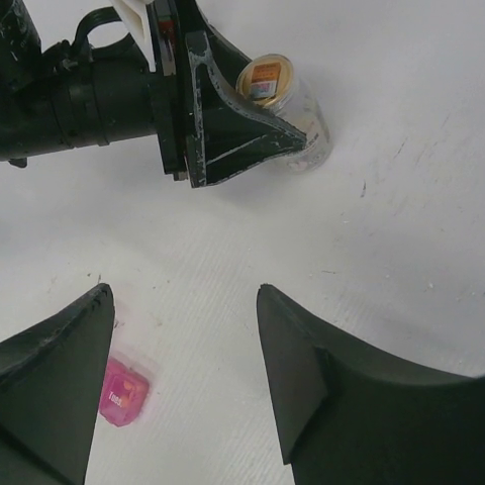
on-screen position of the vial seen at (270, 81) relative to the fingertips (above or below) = above
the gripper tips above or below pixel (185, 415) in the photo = above
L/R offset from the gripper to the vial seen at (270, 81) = 5cm to the right
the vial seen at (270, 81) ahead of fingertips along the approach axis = 16cm
